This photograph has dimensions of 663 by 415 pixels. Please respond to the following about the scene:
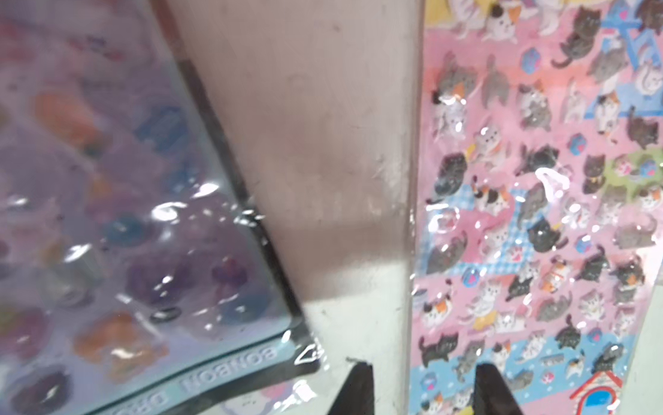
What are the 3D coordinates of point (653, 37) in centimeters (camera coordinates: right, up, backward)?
(9.1, 4.5, -9.4)

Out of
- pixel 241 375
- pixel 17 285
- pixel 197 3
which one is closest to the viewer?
pixel 197 3

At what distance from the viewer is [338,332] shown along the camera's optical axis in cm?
12.3

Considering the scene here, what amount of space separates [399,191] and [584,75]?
0.06 meters

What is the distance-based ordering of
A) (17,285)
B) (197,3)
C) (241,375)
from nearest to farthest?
(197,3)
(17,285)
(241,375)

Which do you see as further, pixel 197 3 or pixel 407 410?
pixel 407 410

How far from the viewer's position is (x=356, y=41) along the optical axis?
8.7 cm

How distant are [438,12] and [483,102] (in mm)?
25

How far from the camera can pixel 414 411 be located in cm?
14.4

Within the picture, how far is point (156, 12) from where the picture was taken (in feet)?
0.27

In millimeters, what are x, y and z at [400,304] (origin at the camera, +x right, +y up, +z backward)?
(22, -27, -122)

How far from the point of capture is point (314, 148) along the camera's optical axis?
9.7 centimetres

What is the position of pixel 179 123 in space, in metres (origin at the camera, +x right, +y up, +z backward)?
(-0.030, 0.017, -0.091)

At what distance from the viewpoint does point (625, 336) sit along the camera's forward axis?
148 mm

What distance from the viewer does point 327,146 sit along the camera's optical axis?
9.7cm

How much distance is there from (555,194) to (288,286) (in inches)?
3.23

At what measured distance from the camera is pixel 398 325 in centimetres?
12.6

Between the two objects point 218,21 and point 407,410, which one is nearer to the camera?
point 218,21

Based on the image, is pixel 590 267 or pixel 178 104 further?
pixel 590 267

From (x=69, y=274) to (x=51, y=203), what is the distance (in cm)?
1.6

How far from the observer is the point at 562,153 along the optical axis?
0.11m

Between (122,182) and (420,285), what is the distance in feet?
0.26

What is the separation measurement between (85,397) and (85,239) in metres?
0.04
